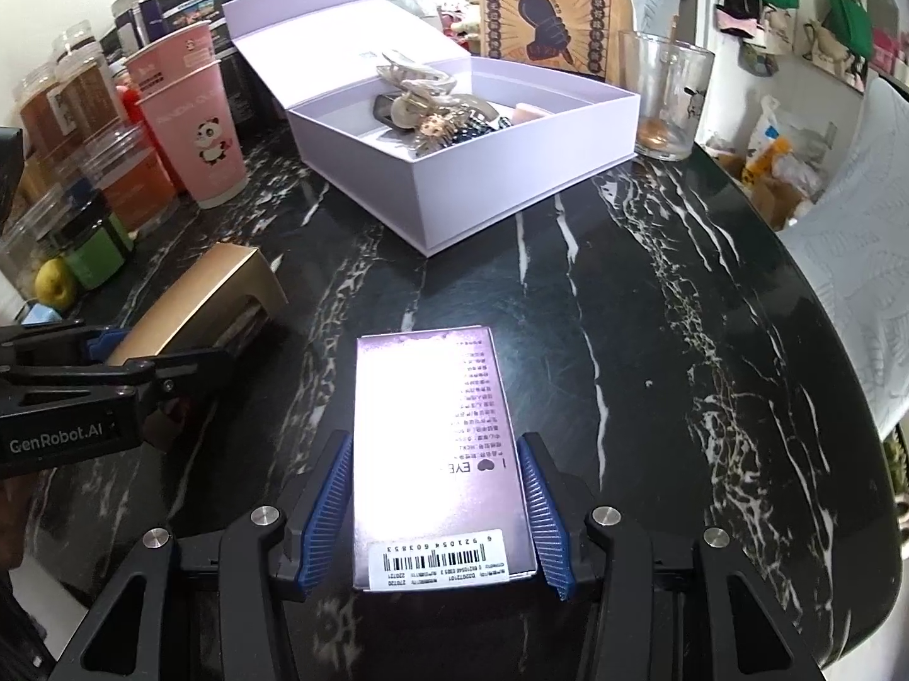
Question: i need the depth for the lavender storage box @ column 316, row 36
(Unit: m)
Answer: 0.344 m.

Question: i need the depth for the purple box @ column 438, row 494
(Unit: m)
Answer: 0.105 m.

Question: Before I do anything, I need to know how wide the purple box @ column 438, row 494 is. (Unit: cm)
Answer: 4.9 cm.

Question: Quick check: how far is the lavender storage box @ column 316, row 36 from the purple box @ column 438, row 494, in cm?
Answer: 49.1 cm.

